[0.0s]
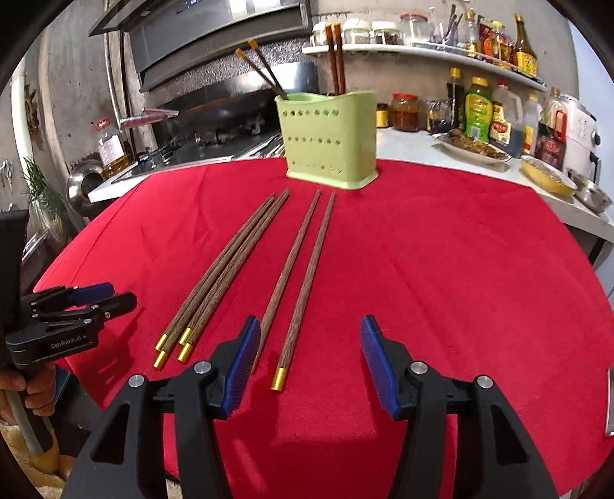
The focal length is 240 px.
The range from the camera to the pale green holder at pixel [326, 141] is 292 mm.
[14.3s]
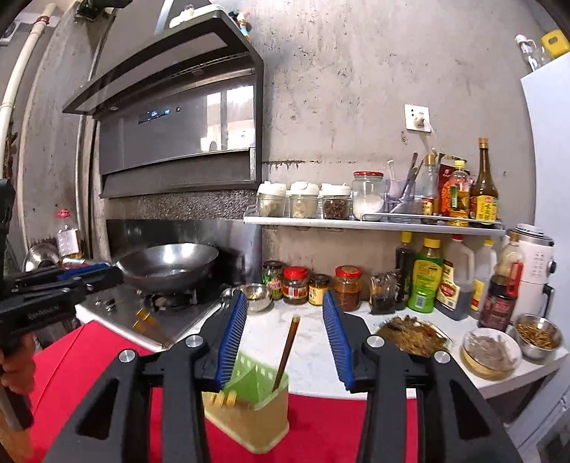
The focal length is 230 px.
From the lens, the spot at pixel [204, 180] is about 780 mm away.
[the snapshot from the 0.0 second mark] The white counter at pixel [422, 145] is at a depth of 508 mm.
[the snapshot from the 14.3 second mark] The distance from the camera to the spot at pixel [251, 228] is 799 mm.
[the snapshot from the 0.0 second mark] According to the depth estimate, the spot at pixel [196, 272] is 219 mm from the camera.
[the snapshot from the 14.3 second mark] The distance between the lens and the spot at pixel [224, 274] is 861 mm.
